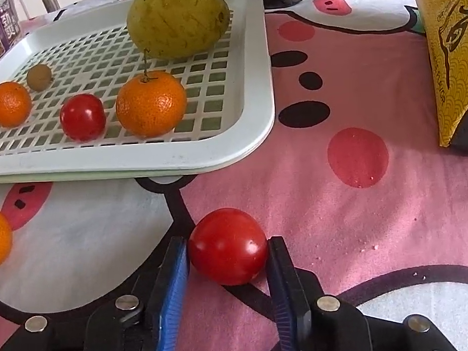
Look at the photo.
How far away from the viewer does the tray sit?
Answer:
About 27.5 centimetres.
Let's figure out how wide the red tomato near x=227, y=246 is.
Answer:
2.9 centimetres wide.
